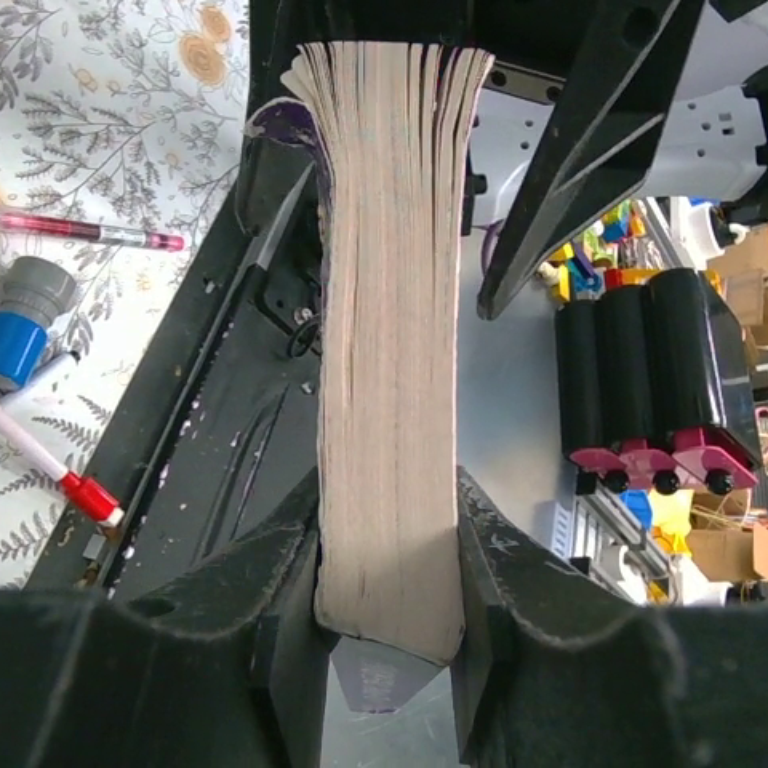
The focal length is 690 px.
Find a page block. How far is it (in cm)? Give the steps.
Pixel: (391, 352)
Opposite edges: (359, 636), (390, 42)
Size in pixels = sqrt((390 - 359)^2 + (636 - 42)^2) = 595 px
Actual size ≈ 10.9 cm
Depth = focal length * actual size / size in pixels = 690 * 10.9 / 595 = 12.6 cm
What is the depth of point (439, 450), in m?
0.12
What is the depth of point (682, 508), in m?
1.09
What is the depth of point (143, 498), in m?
0.40
